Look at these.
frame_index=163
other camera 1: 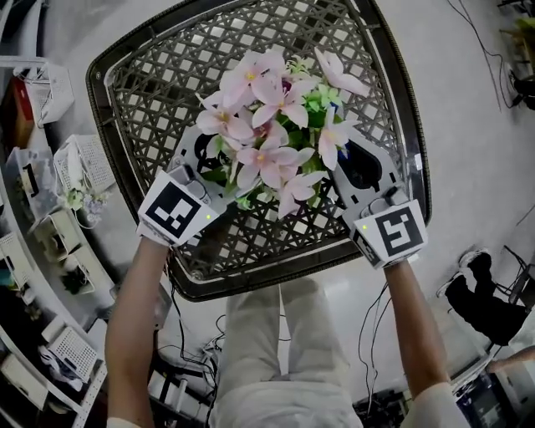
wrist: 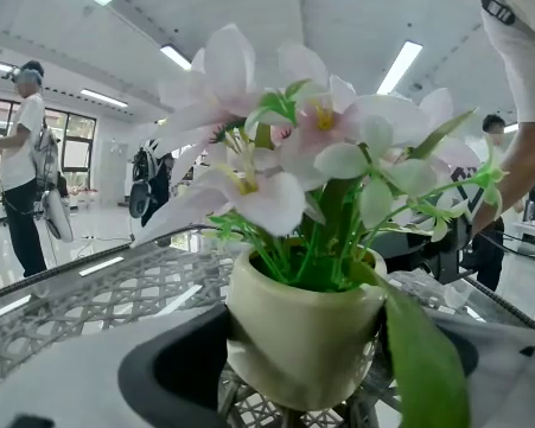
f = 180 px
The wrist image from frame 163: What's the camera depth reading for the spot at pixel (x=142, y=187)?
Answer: The spot at pixel (x=142, y=187) lies at roughly 2.10 m from the camera.
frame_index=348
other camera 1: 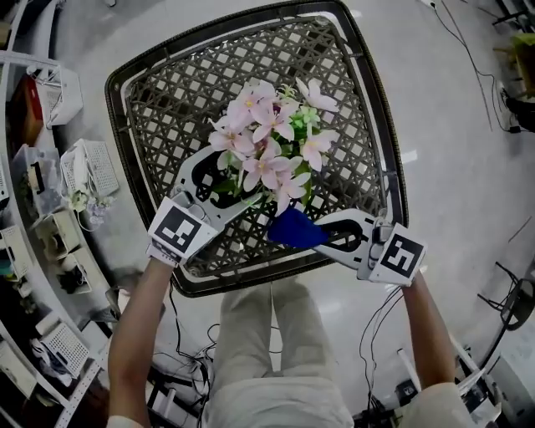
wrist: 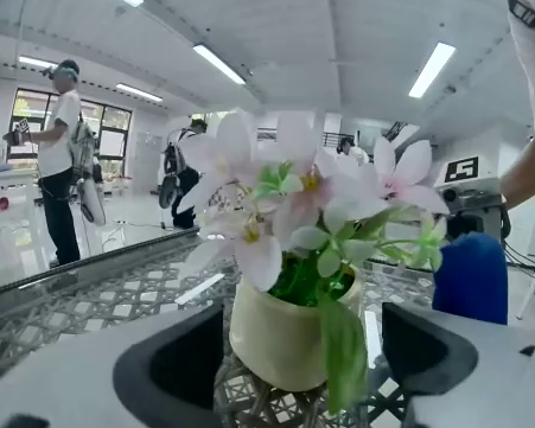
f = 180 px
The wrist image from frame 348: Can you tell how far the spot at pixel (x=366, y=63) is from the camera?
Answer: The estimated depth of the spot at pixel (x=366, y=63) from the camera is 2.02 m.
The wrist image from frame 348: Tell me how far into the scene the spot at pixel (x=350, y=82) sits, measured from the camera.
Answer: From the lens, the spot at pixel (x=350, y=82) is about 2.67 m away.
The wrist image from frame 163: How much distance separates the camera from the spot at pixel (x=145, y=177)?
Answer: The spot at pixel (x=145, y=177) lies at roughly 2.10 m from the camera.
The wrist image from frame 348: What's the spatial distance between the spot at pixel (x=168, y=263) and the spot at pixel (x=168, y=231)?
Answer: The direct distance between the spot at pixel (x=168, y=263) and the spot at pixel (x=168, y=231) works out to 2.33 m.
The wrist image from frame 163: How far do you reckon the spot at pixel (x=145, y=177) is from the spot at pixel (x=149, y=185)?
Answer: distance from the spot at pixel (x=145, y=177) to the spot at pixel (x=149, y=185) is roughly 0.12 m
